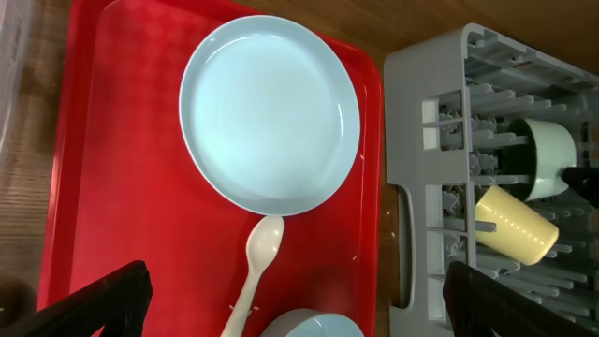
the white spoon at (255, 267) offset left or right: Left by 1.6 inches
depth of the white spoon at (255, 267): 10.7 inches
